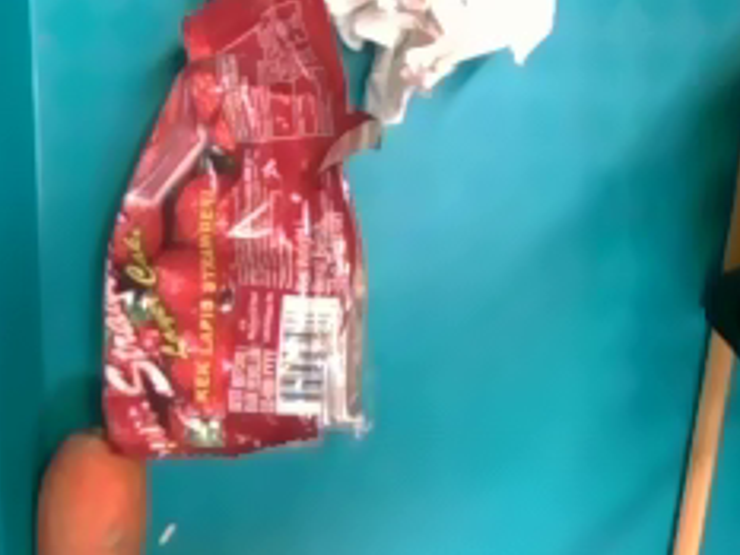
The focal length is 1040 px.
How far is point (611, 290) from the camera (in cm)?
31.8
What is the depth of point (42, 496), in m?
0.282
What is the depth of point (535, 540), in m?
0.326
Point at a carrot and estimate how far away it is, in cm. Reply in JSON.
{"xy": [93, 483], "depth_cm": 27.7}
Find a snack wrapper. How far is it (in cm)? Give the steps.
Pixel: (236, 271)
Opposite edges: (125, 198), (350, 208)
Span in the image = √((350 − 125)² + (208 − 198)²) = 225 px
True span ≈ 6.0 cm
Depth = focal length × true span / span in the image = 1040 × 6.0 / 225 = 27.7 cm
